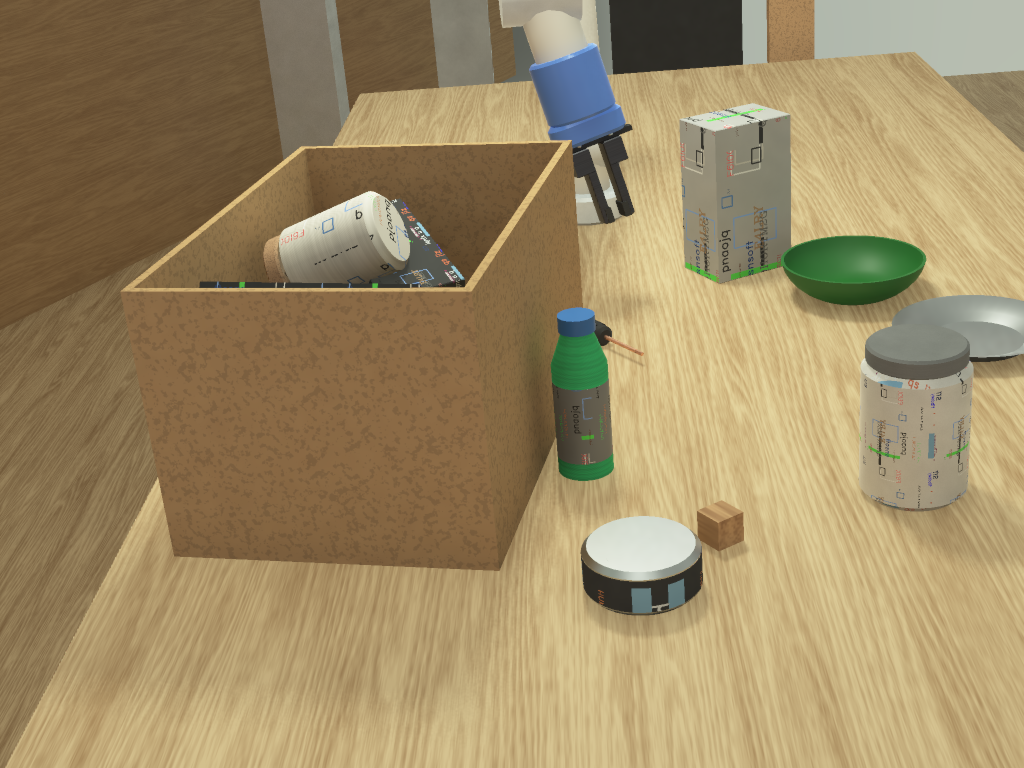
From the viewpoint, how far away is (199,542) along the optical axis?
44.66 inches

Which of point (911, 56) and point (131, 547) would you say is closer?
point (131, 547)

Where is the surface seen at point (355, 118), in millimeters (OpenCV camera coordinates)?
(-256, -434, 2415)

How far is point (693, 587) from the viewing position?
40.22 inches

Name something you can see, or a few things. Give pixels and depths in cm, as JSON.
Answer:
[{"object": "plate", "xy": [975, 321], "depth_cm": 142.6}, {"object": "bowl", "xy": [853, 267], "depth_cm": 156.8}]

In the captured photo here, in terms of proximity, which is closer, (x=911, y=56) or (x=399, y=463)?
(x=399, y=463)

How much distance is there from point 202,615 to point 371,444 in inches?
6.82

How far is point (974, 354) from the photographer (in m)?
1.36

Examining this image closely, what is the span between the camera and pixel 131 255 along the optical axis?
14.656ft

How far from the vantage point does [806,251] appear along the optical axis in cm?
156.8

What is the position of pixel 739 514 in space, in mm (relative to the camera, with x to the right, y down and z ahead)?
(167, 96, 1085)

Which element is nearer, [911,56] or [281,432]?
[281,432]

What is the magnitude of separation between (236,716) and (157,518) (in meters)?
0.30

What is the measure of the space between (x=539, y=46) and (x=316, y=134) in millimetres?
3249

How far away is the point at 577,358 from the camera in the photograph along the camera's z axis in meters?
1.16

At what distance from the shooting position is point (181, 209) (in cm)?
464.0

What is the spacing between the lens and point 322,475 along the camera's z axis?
1.08 metres

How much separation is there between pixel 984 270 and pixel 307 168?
717mm
